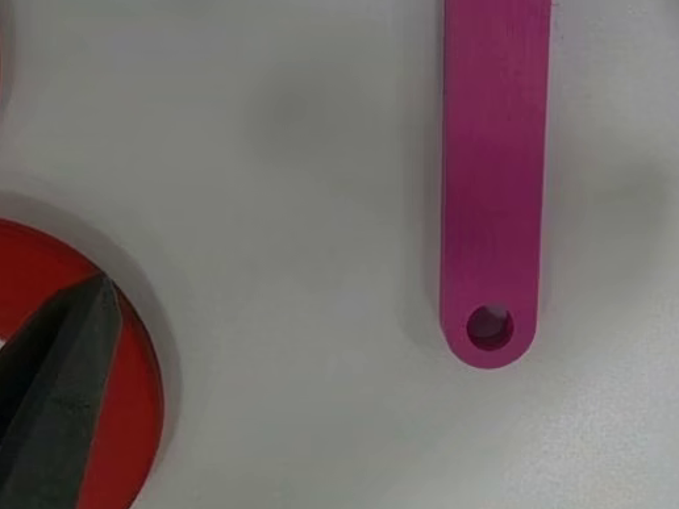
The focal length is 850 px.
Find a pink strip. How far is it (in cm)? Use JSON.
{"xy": [496, 8], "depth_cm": 14.7}
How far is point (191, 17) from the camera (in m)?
0.152
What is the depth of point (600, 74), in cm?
15.7
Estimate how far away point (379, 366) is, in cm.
17.2
